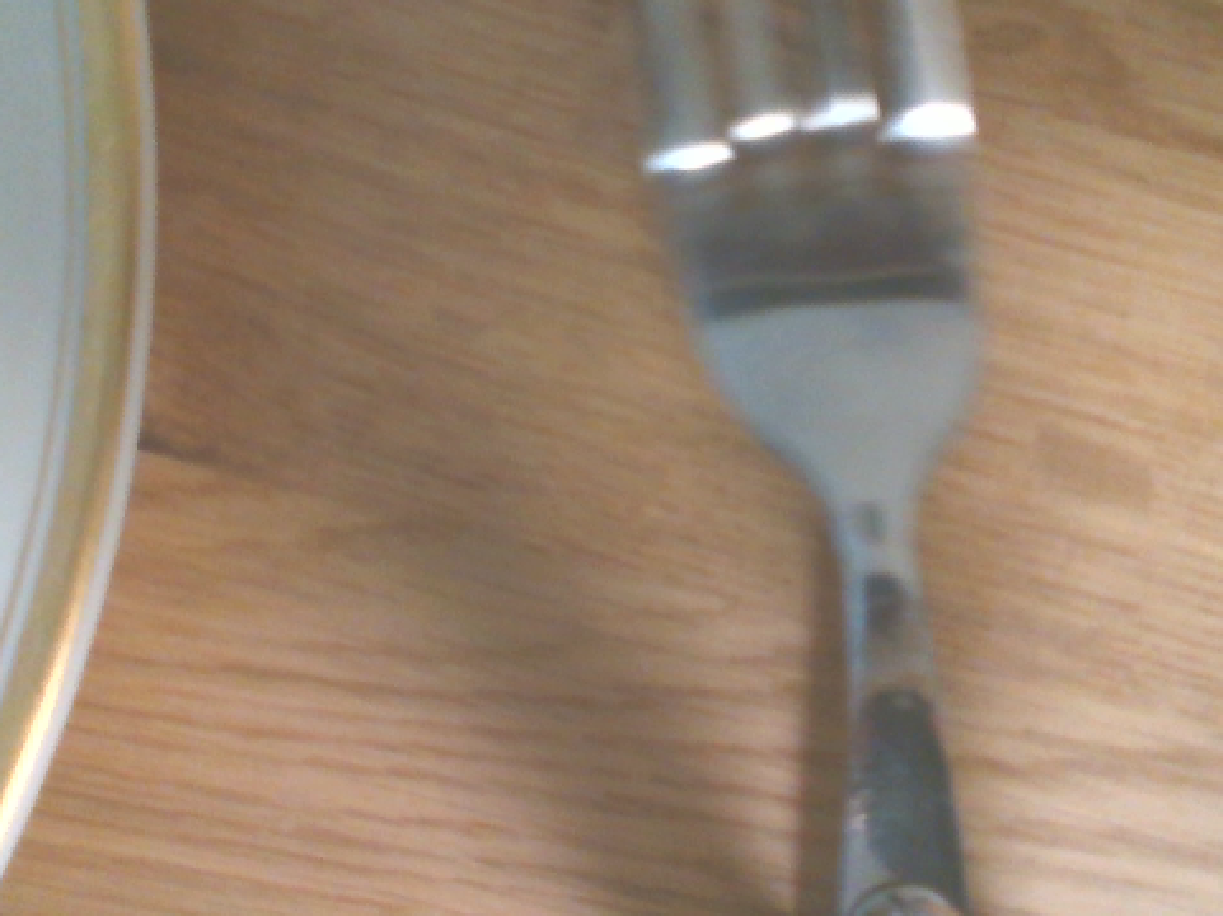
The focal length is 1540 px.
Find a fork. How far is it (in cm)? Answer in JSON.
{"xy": [814, 202], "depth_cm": 13.7}
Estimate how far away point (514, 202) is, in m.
0.138
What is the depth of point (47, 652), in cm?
11.9
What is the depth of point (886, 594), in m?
0.139
